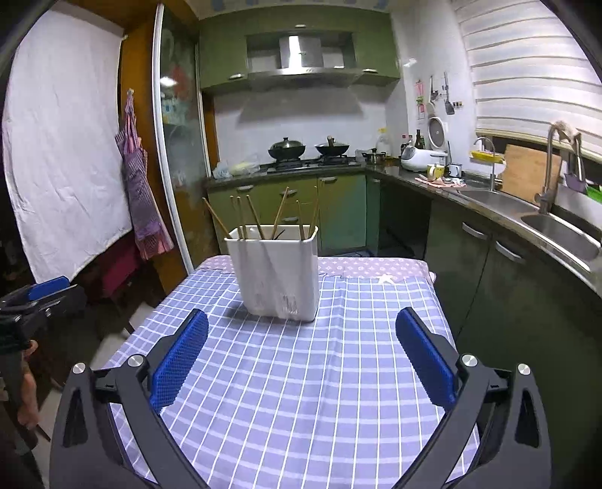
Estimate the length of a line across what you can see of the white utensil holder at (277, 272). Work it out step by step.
Actual span ≈ 13.8 cm
Opposite edges: (235, 273), (317, 272)
Apparent span = √((317 − 235)² + (273 − 272)²) = 82 px
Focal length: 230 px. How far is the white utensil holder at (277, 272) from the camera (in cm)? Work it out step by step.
Depth = focal length × actual span / apparent span = 230 × 13.8 / 82 = 38.7 cm
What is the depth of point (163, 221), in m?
1.22
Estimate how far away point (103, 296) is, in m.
1.00
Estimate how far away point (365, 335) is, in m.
0.35
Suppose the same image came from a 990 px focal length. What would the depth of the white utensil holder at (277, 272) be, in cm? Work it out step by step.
Depth = focal length × actual span / apparent span = 990 × 13.8 / 82 = 166.6 cm
